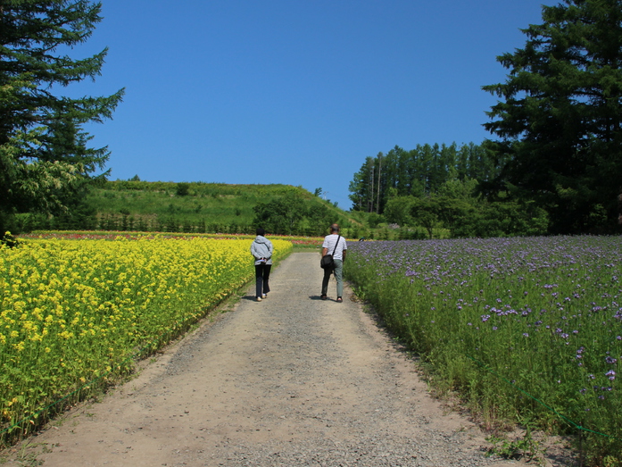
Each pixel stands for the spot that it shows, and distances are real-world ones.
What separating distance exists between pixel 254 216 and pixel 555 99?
156ft

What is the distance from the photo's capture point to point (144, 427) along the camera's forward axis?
4.64 meters

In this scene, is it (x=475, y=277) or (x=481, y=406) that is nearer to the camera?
(x=481, y=406)

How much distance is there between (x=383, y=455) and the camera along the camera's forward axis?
12.9 feet

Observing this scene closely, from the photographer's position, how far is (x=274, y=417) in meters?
4.85

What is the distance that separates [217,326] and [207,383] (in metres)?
3.54

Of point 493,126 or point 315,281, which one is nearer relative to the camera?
point 315,281

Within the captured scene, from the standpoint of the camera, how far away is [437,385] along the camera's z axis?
5.52m

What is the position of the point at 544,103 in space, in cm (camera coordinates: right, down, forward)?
(1520, -846, 3222)

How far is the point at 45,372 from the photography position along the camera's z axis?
4640 millimetres

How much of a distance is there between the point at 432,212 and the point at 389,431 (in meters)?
54.2

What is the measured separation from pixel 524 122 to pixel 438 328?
3405cm

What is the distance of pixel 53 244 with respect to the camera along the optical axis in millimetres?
13132

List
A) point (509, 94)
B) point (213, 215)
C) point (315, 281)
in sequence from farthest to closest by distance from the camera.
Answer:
point (213, 215) → point (509, 94) → point (315, 281)

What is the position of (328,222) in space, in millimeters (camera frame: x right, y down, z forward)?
(2374, -1380, 65836)

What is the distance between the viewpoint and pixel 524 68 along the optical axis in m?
36.1

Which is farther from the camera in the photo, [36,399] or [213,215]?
[213,215]

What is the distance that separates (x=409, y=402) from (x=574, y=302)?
8.13 feet

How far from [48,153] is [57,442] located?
21.4 metres

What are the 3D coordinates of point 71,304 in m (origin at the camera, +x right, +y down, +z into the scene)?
(-2.81, 0.83, 6.10)

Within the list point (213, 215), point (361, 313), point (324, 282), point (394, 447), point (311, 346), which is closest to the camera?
point (394, 447)

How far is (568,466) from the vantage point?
3.56 meters

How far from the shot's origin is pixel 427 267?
33.9 ft
